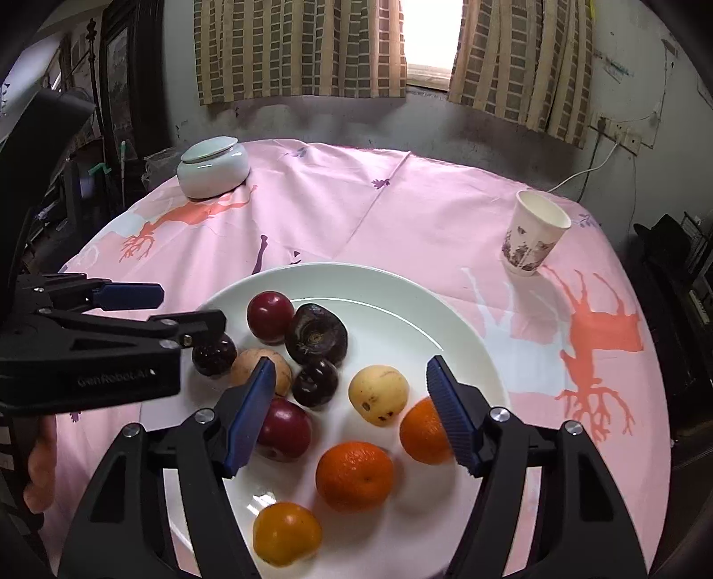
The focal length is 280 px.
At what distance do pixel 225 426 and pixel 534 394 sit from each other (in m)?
0.222

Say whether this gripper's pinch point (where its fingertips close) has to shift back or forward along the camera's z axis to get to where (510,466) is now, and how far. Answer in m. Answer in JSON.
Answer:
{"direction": "back", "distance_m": 0.078}

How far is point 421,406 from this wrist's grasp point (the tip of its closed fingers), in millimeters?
51

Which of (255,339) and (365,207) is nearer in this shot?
(255,339)

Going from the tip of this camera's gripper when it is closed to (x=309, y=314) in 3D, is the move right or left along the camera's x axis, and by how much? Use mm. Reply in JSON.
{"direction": "left", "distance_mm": 33}

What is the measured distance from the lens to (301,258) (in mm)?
292

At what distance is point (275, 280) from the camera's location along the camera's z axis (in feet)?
0.752

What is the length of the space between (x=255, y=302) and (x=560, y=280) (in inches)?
13.29

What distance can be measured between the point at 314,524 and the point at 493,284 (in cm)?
27.2

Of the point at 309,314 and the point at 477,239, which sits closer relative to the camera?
the point at 309,314

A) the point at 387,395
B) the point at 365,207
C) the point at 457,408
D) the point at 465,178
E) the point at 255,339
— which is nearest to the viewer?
the point at 457,408

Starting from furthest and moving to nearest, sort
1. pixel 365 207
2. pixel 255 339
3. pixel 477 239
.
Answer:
1. pixel 365 207
2. pixel 477 239
3. pixel 255 339

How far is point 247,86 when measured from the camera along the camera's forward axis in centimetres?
82.4

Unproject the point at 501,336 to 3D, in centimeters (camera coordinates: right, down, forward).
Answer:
(13.6, 4.2, 22.3)

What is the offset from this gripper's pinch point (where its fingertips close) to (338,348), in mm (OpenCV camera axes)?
(-12, 5, 64)

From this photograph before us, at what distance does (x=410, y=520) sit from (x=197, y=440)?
14.2cm

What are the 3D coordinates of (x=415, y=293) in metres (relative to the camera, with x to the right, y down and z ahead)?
(0.051, 0.002, 0.221)

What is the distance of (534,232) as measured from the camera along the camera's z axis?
9.27 inches

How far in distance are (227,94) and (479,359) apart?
1.222 m

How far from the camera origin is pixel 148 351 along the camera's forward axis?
7.4 cm

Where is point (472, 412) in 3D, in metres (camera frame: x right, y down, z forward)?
(0.040, 0.040, 0.079)

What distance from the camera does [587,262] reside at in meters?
0.285

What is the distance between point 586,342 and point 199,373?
0.362 m

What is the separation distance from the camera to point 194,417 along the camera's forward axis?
0.229 ft

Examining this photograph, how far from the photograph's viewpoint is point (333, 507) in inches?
4.57

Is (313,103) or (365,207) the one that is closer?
(365,207)

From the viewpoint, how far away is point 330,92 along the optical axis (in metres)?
0.692
